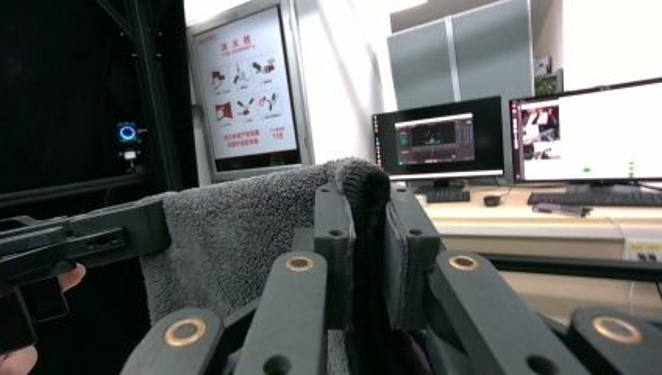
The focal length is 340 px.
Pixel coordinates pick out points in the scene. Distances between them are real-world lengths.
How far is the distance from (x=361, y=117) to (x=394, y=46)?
1.578 ft

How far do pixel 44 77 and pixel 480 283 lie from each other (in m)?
1.631

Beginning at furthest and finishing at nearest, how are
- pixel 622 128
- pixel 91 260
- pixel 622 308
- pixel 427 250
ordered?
pixel 622 128 → pixel 622 308 → pixel 91 260 → pixel 427 250

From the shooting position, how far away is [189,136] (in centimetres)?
148.1

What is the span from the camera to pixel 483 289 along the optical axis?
0.202ft

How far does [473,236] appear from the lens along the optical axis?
1204 millimetres

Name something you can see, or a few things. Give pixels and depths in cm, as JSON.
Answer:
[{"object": "towel", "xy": [234, 227], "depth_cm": 14.8}]

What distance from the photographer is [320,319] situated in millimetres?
54

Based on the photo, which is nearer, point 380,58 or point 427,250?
point 427,250

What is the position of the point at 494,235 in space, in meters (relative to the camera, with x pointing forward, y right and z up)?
(1.169, 0.566, -0.166)

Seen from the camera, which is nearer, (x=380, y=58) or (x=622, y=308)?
(x=622, y=308)

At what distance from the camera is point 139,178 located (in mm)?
1490

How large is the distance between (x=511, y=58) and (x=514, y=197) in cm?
67.5

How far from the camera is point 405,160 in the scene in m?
1.745

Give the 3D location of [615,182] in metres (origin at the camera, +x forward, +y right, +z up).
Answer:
(1.271, 1.078, 0.019)

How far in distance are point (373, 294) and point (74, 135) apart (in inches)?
62.92

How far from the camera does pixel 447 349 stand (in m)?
0.069

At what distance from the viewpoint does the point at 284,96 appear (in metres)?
1.479
